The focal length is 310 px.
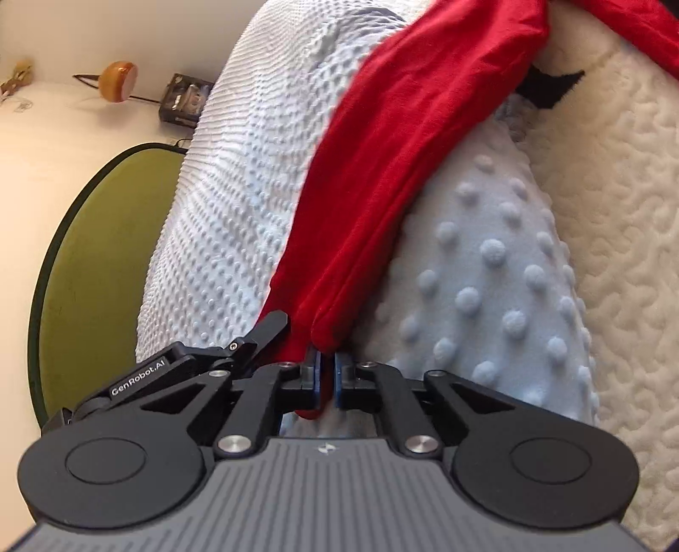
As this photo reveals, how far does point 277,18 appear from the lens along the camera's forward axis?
557 mm

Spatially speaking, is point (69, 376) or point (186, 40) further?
point (186, 40)

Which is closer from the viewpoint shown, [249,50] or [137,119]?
[249,50]

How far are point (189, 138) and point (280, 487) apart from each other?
5.977 ft

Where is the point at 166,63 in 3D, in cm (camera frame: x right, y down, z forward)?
(-88.5, -117.0, 124.2)

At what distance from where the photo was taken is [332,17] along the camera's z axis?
0.992ft

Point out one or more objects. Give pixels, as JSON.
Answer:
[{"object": "pale blue dotted blanket", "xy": [263, 170]}, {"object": "cream plush blanket", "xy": [615, 221]}, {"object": "red garment", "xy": [382, 178]}]

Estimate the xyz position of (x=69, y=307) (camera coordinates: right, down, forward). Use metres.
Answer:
(-0.912, 0.102, 0.825)

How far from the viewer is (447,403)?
0.069 metres

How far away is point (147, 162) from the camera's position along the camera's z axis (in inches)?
47.66

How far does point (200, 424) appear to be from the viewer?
0.213 ft

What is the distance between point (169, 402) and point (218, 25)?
178.0 centimetres

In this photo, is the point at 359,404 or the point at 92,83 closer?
the point at 359,404

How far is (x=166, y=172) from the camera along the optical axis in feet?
4.118

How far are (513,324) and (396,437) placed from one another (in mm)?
61

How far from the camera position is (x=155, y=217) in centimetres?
112.5

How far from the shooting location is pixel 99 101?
3.933 feet
